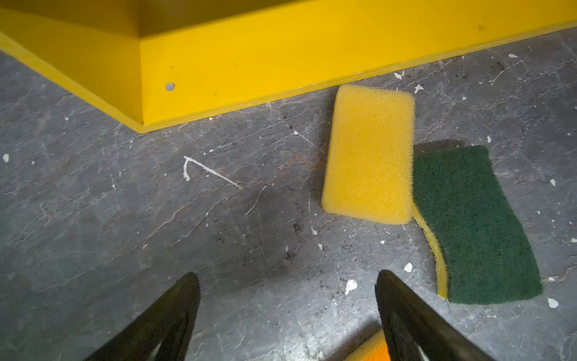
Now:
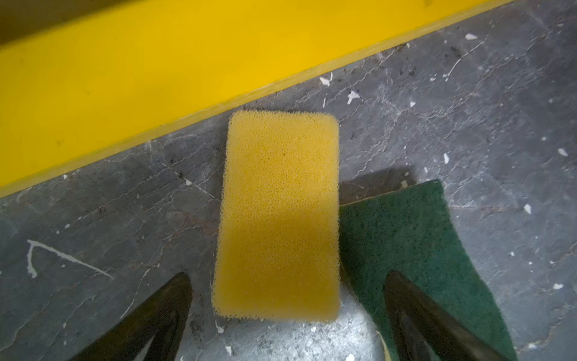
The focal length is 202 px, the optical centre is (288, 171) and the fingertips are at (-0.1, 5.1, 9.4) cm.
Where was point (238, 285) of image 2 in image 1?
[342, 193]
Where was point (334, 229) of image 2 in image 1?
[409, 165]
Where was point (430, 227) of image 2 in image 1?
[478, 173]
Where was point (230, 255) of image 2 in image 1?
[335, 175]
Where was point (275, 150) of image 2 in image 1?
[369, 112]
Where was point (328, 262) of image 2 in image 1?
[404, 185]
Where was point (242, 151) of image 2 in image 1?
[346, 110]
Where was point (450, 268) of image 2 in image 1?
[492, 201]
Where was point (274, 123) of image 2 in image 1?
[369, 94]
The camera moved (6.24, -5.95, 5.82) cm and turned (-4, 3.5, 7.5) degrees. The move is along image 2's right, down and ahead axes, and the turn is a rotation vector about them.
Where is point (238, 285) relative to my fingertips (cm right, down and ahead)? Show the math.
In image 1: (342, 193)
Lens distortion: small
Without the rotation = (342, 193) rotated by (4, -3.5, -7.5) degrees = (330, 172)
Parallax in y = 172 - 285 = -113 px
Pixels from centre = 172 - 171 = 1 px
Depth = (focal length · move down - pixels from centre · move ahead) / parallax = (202 · (-5.95) - 1 · 5.82) / (-113) = (-1201.9 - 5.82) / (-113) = -1207.72 / (-113) = 10.7 cm
Right of the camera ≈ -2.6 cm
Down from the camera ≈ 5.7 cm
Offset = (right, down, depth) - fingertips = (-2.6, 5.7, 10.7) - (-0.1, 5.1, 9.4) = (-2.5, 0.6, 1.3) cm
Between the fingers? maybe
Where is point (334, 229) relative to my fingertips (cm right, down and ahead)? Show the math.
In image 1: (409, 165)
Lens distortion: small
Without the rotation = (409, 165) rotated by (4, -3.5, -7.5) degrees = (391, 137)
Parallax in y = 137 - 229 = -92 px
Pixels from centre = 137 - 171 = -34 px
Depth = (focal length · move down - pixels from centre · move ahead) / parallax = (202 · (-5.95) - (-34) · 5.82) / (-92) = (-1201.9 - (-197.88)) / (-92) = -1004.02 / (-92) = 10.9 cm
Right of the camera ≈ 2.5 cm
Down from the camera ≈ 2.9 cm
Offset = (right, down, depth) - fingertips = (2.5, 2.9, 10.9) - (-0.1, 5.1, 9.4) = (2.6, -2.2, 1.5) cm
Between the fingers? no
